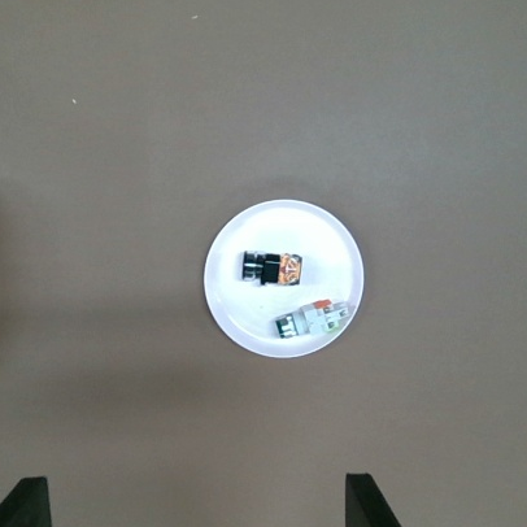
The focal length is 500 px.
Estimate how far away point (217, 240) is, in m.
0.59
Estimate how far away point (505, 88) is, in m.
0.56
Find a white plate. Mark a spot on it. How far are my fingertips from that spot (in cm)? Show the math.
Where the fingertips would meet: at (197, 484), depth ≈ 16.4 cm
White plate: at (277, 227), depth ≈ 58.7 cm
Forward = object depth - fingertip depth = 58.7 - 16.4 = 42.3 cm
Right of the fingertips ≈ 6.5 cm
Down from the fingertips ≈ -14.6 cm
Total distance = √(forward² + right² + down²) = √(42.3² + 6.5² + (-14.6)²) = 45.2 cm
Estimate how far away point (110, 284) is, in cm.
61.5
